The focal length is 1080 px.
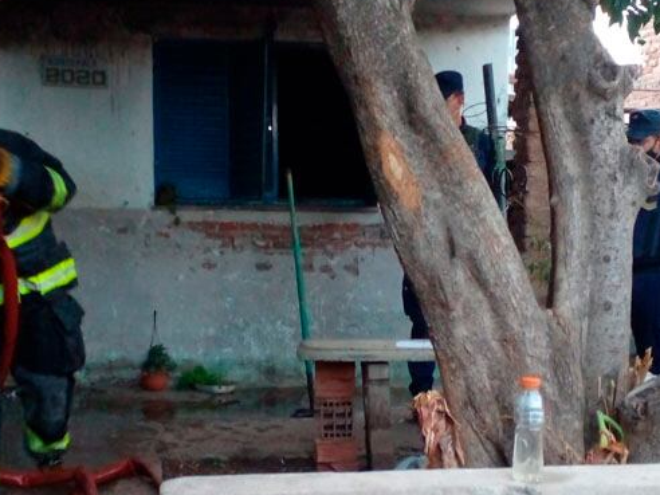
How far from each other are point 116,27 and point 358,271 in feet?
7.55

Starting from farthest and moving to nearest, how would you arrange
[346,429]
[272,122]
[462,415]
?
[272,122]
[346,429]
[462,415]

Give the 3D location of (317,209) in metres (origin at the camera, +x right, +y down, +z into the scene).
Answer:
(-0.09, -0.26, 7.32)

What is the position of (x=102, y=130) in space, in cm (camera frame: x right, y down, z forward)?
(-151, -78, 715)

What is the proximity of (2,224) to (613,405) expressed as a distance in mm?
2351

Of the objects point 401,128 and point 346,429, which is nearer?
point 401,128

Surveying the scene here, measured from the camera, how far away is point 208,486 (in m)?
2.73

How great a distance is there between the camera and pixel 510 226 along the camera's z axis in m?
6.83

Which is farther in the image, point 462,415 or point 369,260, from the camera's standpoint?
point 369,260

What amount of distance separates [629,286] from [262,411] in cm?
344

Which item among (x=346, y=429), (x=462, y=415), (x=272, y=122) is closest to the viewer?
(x=462, y=415)

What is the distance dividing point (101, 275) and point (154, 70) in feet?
4.69

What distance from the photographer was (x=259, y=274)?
7.31 meters

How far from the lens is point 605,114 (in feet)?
11.7

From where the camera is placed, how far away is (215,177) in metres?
7.44

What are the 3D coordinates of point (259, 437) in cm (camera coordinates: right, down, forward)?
(-39, 106, 602)

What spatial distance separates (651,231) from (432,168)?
2.37 m

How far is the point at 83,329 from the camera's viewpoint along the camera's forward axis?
7.15 metres

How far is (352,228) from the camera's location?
736 cm

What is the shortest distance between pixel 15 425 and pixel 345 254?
266cm

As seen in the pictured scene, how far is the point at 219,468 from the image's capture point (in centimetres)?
547

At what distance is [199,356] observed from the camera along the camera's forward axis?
7.31m

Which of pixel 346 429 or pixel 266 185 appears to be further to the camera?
pixel 266 185
